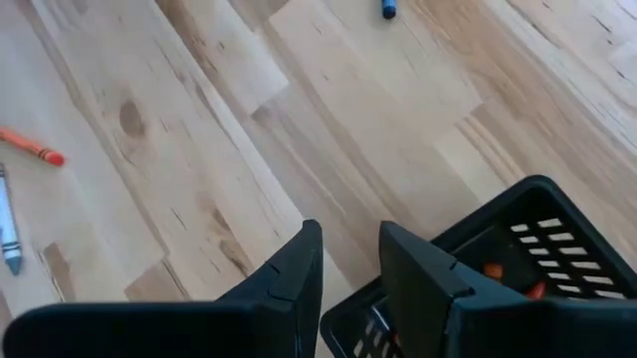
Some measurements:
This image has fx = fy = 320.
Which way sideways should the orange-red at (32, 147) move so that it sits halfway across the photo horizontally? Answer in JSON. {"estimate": "right"}
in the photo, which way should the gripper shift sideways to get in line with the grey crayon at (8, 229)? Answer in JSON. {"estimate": "left"}
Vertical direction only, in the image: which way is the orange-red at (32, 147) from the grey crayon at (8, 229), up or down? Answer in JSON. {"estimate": "up"}
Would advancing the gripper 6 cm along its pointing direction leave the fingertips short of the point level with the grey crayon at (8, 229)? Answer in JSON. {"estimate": true}
